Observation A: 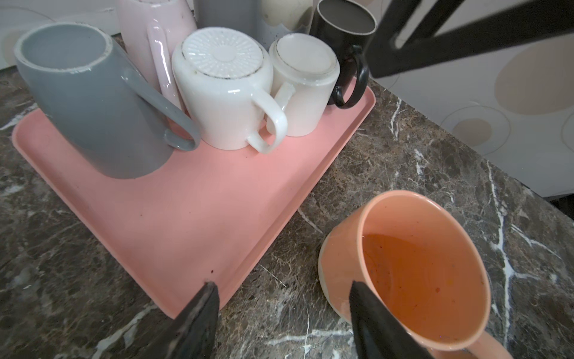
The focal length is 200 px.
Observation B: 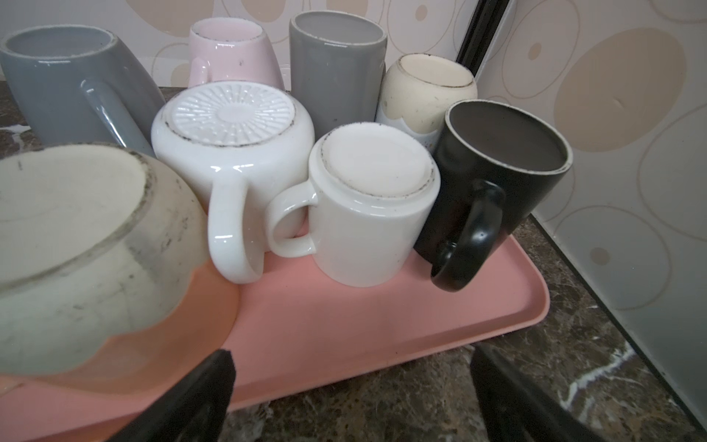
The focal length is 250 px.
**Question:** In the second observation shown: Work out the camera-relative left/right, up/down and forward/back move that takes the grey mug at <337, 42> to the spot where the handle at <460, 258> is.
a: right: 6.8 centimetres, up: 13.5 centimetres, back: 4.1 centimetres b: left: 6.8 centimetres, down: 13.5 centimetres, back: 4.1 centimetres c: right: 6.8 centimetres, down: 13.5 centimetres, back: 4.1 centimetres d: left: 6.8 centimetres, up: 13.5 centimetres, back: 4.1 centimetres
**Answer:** c: right: 6.8 centimetres, down: 13.5 centimetres, back: 4.1 centimetres

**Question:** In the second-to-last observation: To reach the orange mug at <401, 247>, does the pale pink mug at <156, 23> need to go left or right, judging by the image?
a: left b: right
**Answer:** b: right

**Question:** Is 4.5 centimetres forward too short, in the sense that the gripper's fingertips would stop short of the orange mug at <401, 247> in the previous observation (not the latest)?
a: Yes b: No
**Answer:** a: Yes

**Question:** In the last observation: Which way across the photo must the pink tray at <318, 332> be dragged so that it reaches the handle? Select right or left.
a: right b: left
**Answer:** a: right

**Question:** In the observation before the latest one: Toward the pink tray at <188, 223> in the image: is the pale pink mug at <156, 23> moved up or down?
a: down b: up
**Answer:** a: down

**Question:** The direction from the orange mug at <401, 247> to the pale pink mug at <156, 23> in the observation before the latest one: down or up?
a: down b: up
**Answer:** b: up

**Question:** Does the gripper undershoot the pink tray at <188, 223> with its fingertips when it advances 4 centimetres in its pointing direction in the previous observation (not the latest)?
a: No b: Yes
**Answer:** b: Yes

